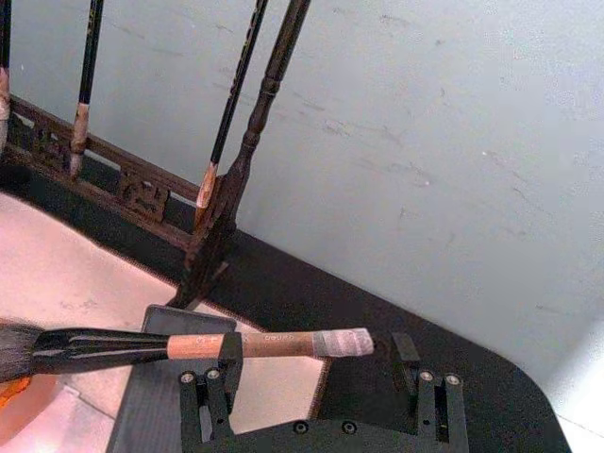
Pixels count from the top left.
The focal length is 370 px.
Say the depth of the spot at (x=288, y=398). Use centimeters. -> 28.6
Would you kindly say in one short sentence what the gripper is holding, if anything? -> The jaws are open with the end of a brush between them, and it doesn't appear to be firmly gripped.
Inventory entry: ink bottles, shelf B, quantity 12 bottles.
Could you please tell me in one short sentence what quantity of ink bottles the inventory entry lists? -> The entry lists 12 bottles of ink.
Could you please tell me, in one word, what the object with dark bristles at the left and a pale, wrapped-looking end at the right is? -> Brush
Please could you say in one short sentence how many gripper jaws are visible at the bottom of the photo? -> There are two gripper jaws visible.
